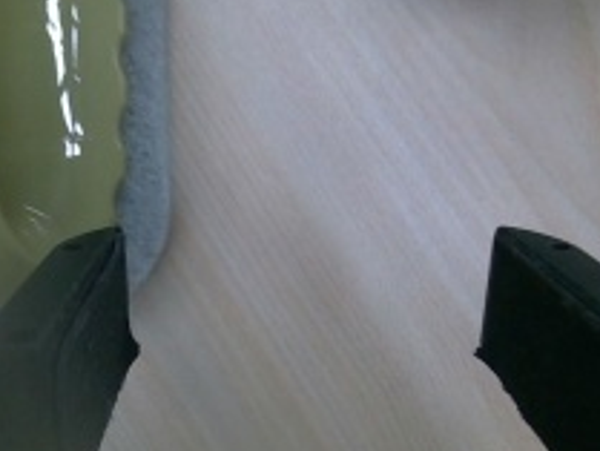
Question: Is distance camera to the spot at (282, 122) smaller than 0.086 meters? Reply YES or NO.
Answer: NO

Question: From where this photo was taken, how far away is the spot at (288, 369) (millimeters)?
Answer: About 174 millimeters from the camera.

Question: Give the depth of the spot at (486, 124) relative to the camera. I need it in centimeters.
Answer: Roughly 17.7 centimeters from the viewpoint.

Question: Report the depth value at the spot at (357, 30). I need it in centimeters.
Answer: 17.3 centimeters or so.

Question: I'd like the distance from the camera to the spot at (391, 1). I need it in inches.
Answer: It's about 6.8 inches away.

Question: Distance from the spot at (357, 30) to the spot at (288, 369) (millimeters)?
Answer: 95 millimeters or so.

